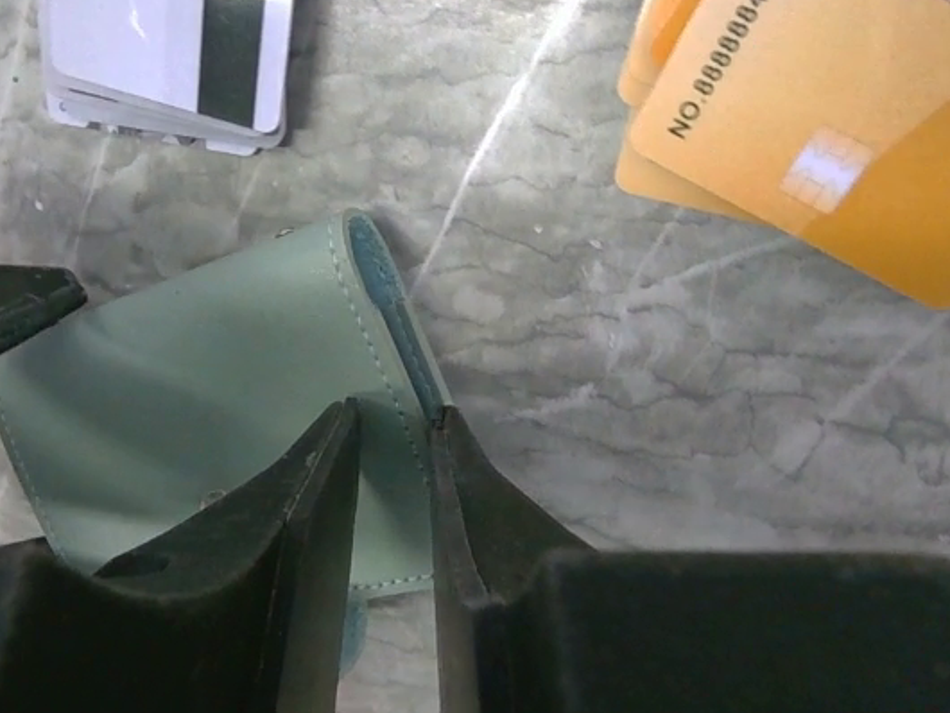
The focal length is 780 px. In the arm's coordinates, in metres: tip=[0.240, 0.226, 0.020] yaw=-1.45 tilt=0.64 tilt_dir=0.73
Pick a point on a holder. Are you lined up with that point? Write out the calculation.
Holder: pixel (187, 395)
Going straight down, the gripper lands at: (392, 418)
Gap right in the image ≈ -0.044 m
Gap up in the image ≈ -0.001 m
Image right, in the arm's axes = (cos(yaw), sin(yaw)) = (cos(-1.45), sin(-1.45)) = (0.121, -0.993)
Image up, in the arm's axes = (-sin(yaw), cos(yaw)) = (0.993, 0.121)
Move = gap right × image right + gap up × image up = -0.044 × (0.121, -0.993) + (-0.001) × (0.993, 0.121) = (-0.006, 0.044) m
New position = tip + move = (0.240, 0.226) + (-0.006, 0.044) = (0.234, 0.270) m
Distance to move = √((-0.006)² + 0.044²) = 0.044 m
Lined up (within 0.02 m)? 0.044 ≥ 0.02, so no
